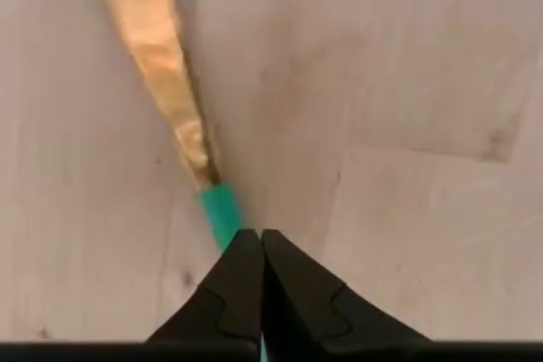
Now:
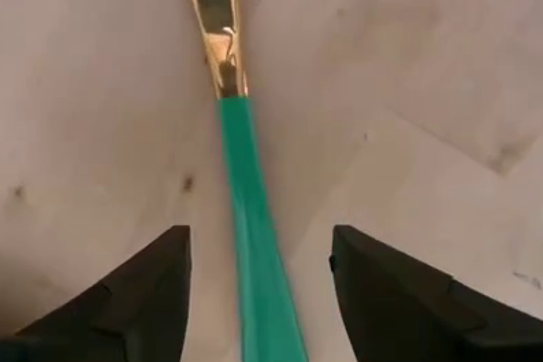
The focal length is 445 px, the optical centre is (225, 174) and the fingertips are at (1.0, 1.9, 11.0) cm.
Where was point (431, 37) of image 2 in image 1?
[364, 61]
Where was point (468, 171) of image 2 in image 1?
[464, 170]
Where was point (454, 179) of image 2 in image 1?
[452, 185]
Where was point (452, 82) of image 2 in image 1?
[405, 94]
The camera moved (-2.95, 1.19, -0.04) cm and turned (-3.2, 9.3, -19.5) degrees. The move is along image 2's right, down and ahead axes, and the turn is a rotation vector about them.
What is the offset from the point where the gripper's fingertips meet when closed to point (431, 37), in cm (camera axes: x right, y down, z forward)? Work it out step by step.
Same point in image 1: (364, 61)
Lens distortion: small
Without the rotation = (364, 61) rotated by (3.2, -9.3, 19.5) degrees = (323, 80)
Disparity in x = 323 - 431 = -108 px
Pixels from centre = 323 - 225 = 98 px
Depth = (focal length * move right - pixels from centre * move ahead) / disparity = (445 * (-2.95) - 98 * (-0.04)) / (-108) = (-1312.75 - (-3.92)) / (-108) = -1308.83 / (-108) = 12.1 cm
Right of the camera = (x - centre x) * depth / focal length = (431 - 225) * 12.1 / 445 = 5.6 cm
Down from the camera = (y - centre y) * depth / focal length = (37 - 174) * 12.1 / 445 = -3.7 cm
From the fingertips = (right, down, depth) - fingertips = (5.6, -3.7, 12.1) - (1.0, 1.9, 11.0) = (4.6, -5.6, 1.1) cm
Between the fingers? no
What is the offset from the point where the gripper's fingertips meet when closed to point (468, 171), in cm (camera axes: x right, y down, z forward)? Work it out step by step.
Same point in image 1: (464, 170)
Lens distortion: small
Without the rotation = (464, 170) rotated by (3.2, -9.3, 19.5) degrees = (371, 209)
Disparity in x = 371 - 468 = -97 px
Pixels from centre = 371 - 225 = 146 px
Depth = (focal length * move right - pixels from centre * move ahead) / disparity = (445 * (-2.95) - 146 * (-0.04)) / (-97) = (-1312.75 - (-5.84)) / (-97) = -1306.91 / (-97) = 13.5 cm
Right of the camera = (x - centre x) * depth / focal length = (468 - 225) * 13.5 / 445 = 7.4 cm
Down from the camera = (y - centre y) * depth / focal length = (171 - 174) * 13.5 / 445 = -0.1 cm
From the fingertips = (right, down, depth) - fingertips = (7.4, -0.1, 13.5) - (1.0, 1.9, 11.0) = (6.4, -2.0, 2.5) cm
Between the fingers? no
